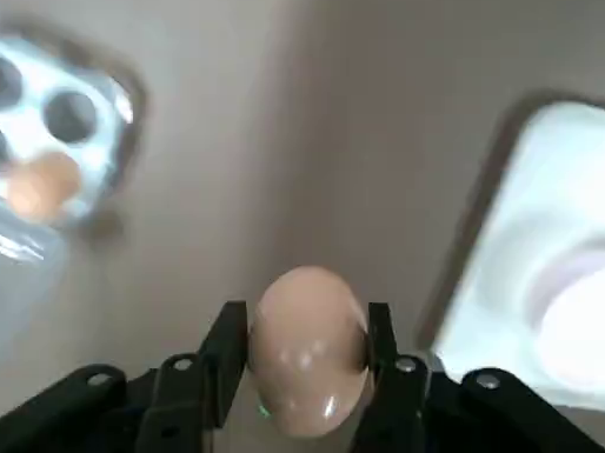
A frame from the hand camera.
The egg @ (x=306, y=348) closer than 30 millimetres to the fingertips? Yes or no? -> yes
